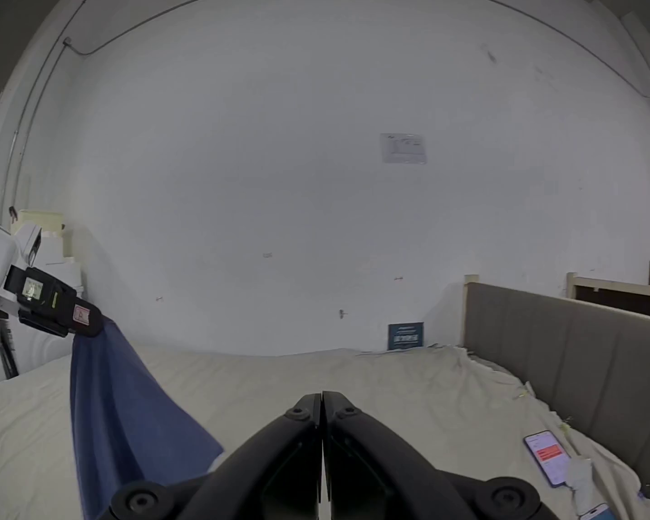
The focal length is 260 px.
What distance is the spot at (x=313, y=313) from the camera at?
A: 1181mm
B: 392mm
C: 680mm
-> A: 1181mm
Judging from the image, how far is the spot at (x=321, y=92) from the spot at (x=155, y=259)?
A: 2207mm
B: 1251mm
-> B: 1251mm
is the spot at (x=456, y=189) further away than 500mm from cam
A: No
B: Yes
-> B: Yes
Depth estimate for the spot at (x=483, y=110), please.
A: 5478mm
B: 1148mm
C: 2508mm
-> B: 1148mm
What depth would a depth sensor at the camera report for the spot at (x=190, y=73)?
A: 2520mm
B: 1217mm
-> B: 1217mm
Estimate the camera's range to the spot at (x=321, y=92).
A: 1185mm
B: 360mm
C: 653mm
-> A: 1185mm
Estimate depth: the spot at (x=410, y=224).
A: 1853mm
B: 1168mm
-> B: 1168mm
